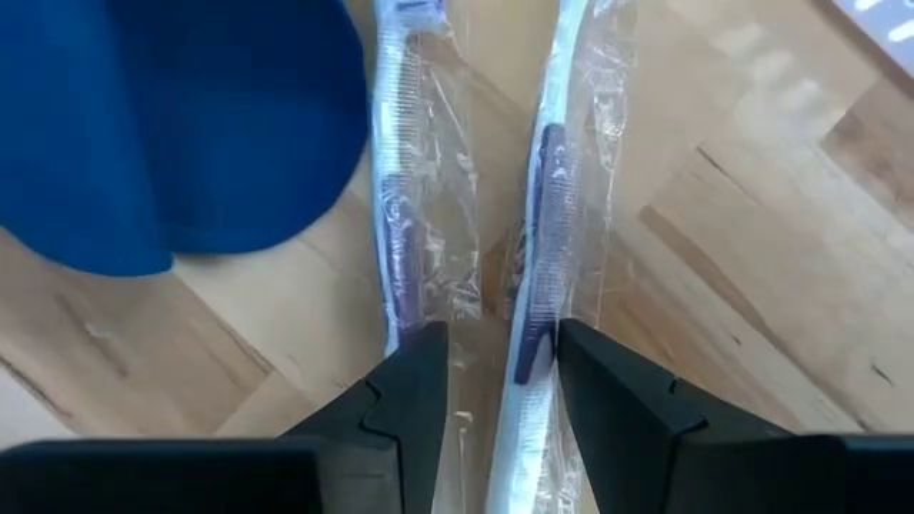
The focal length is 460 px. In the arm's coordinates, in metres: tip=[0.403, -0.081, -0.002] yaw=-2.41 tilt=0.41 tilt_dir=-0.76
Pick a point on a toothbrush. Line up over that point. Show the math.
Toothbrush: pixel (529, 393)
Where the gripper would land: (511, 335)
Gap right in the picture ≈ 0.004 m
Gap up in the picture ≈ -0.013 m
Picture right, in the arm's axes = (cos(yaw), sin(yaw)) = (cos(-2.41), sin(-2.41)) = (-0.744, -0.668)
Picture up, in the arm's axes = (-sin(yaw), cos(yaw)) = (0.668, -0.744)
Move = gap right × picture right + gap up × picture up = 0.004 × (-0.744, -0.668) + (-0.013) × (0.668, -0.744) = (-0.012, 0.007) m
Target = tip + move = (0.403, -0.081) + (-0.012, 0.007) = (0.391, -0.074) m
Distance to move = √((-0.012)² + 0.007²) = 0.014 m
Lined up to begin with (within 0.02 m)? 0.014 < 0.02, so yes
